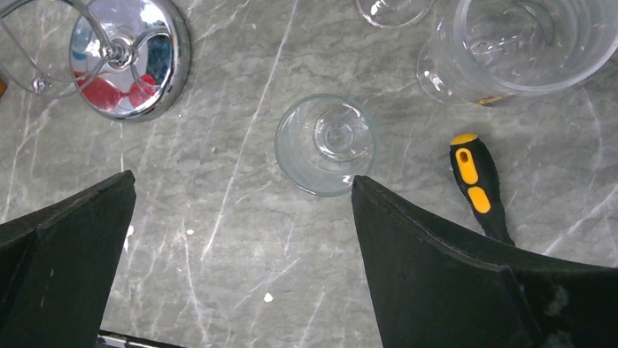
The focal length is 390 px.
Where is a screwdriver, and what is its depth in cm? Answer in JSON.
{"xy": [474, 168], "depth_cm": 29.9}
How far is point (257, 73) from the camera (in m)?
0.381
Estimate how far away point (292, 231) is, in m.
0.380
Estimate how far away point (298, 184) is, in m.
0.366
